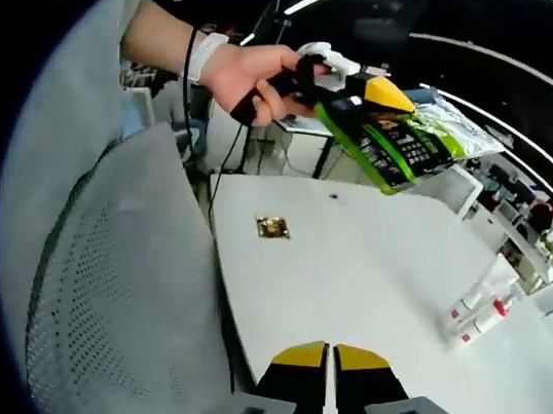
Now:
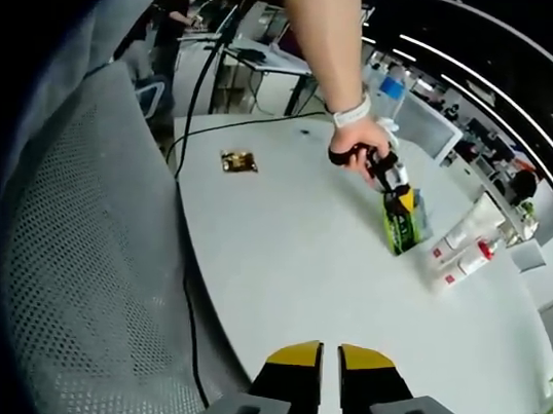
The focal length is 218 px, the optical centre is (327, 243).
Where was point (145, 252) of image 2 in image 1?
[189, 304]
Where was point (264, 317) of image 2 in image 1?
hidden
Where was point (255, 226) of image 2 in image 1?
[287, 289]
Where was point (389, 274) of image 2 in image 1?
[411, 331]
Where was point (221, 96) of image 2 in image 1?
[253, 146]
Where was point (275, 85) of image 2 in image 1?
[305, 145]
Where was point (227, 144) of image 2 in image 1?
[261, 210]
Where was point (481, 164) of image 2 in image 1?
[504, 210]
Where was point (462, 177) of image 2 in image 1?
[484, 228]
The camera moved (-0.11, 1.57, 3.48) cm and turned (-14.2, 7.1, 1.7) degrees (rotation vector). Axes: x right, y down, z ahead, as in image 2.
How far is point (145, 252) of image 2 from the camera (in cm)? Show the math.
Same point in image 1: (189, 304)
Lens distortion: too large to triangulate
Estimated depth ≈ 15.1 cm
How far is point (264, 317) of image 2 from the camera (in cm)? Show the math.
Same point in image 1: hidden, so can't triangulate
Estimated depth ≈ 22.0 cm
